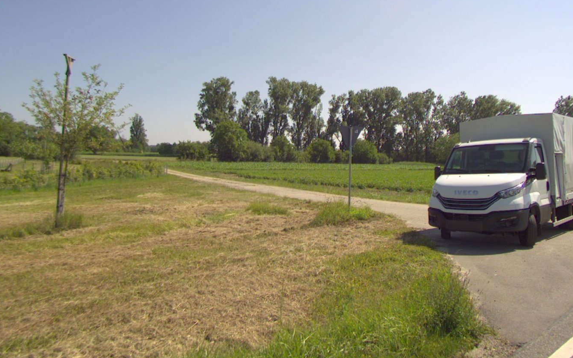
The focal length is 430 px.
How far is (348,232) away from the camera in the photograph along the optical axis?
10452 millimetres

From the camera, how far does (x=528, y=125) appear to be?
10050 mm

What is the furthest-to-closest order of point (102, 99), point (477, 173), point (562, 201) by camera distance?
point (102, 99), point (562, 201), point (477, 173)

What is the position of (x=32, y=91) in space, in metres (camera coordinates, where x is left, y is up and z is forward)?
(5.88, 1.96, 9.64)

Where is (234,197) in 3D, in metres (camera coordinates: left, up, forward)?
(2.48, -0.85, 20.19)

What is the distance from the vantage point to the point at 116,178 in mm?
32218

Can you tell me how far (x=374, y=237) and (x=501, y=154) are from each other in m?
3.61

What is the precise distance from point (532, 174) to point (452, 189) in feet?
5.11

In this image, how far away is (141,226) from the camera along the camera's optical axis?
1126cm

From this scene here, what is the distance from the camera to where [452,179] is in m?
9.35

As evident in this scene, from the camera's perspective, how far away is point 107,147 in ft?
36.5

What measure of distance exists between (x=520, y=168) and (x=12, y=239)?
1125cm

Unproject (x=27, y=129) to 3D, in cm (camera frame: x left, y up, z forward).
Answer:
(642, 118, 1036)

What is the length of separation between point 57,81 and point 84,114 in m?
1.24

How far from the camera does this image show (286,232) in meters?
10.6

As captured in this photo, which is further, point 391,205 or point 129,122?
point 391,205

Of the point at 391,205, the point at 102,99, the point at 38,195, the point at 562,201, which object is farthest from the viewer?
the point at 38,195

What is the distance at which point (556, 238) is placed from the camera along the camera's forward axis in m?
9.55

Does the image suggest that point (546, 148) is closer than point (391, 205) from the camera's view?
Yes

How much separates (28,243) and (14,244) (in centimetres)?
26

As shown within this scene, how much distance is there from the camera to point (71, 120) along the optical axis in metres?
10.6

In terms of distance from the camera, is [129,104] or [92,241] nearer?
[92,241]

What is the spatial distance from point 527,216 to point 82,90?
1036cm
